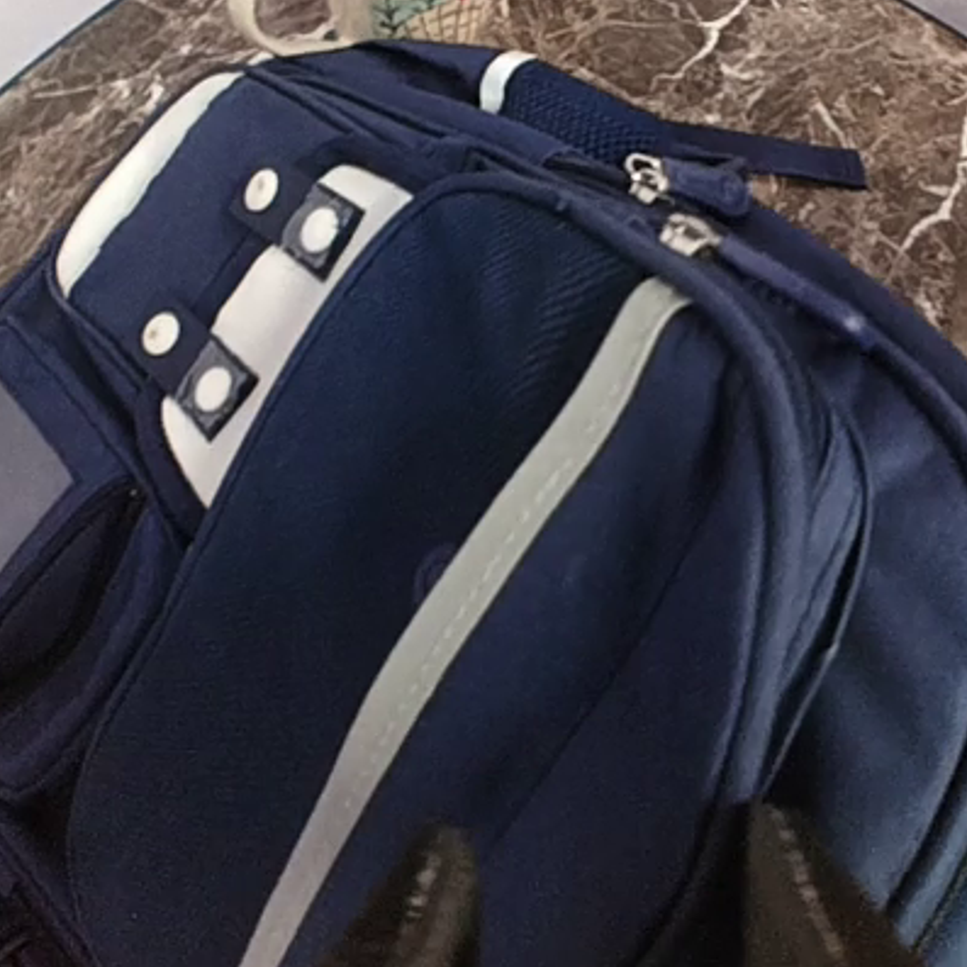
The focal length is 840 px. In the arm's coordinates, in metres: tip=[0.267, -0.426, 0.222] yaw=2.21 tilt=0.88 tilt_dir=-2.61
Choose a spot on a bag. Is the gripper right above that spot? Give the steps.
Bag: at (142, 597)
Going straight down, the gripper lands at: (540, 811)
Error right in the picture ≈ -0.130 m
Error up in the picture ≈ 0.059 m
Picture right, in the arm's axes = (cos(yaw), sin(yaw)) = (cos(2.21), sin(2.21)) = (-0.597, 0.803)
Picture up, in the arm's axes = (-sin(yaw), cos(yaw)) = (-0.803, -0.597)
Move = error right × picture right + error up × picture up = -0.130 × (-0.597, 0.803) + 0.059 × (-0.803, -0.597) = (0.030, -0.140) m
Goal = tip + move = (0.267, -0.426) + (0.030, -0.140) = (0.297, -0.566) m
Length of the move = √(0.030² + (-0.140)²) = 0.143 m
Lined up (within 0.02 m)? 0.143 ≥ 0.02, so no
